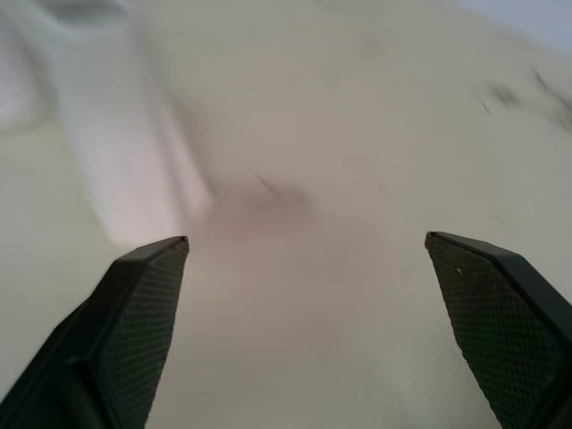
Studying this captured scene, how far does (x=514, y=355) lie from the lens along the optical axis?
6.6 centimetres

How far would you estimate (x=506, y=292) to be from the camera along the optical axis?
2.70 inches

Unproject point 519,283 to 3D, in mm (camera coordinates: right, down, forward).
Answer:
(46, 13, 67)

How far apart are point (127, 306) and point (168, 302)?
22 mm

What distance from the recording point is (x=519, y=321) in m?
0.065

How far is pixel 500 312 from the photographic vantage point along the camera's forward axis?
0.070m

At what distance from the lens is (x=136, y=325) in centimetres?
6.7

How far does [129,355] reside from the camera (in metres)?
0.064

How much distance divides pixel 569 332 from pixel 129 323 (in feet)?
0.247

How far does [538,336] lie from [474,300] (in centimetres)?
1.9

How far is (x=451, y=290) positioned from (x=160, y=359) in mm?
73

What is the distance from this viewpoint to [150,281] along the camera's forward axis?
0.075m

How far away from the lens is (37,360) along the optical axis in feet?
0.188

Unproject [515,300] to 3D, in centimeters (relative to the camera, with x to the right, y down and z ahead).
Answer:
(4.4, 1.6, 6.6)

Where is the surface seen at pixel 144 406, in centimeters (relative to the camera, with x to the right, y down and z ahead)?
(-2.7, 3.8, 7.0)

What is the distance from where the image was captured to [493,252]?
0.076 m
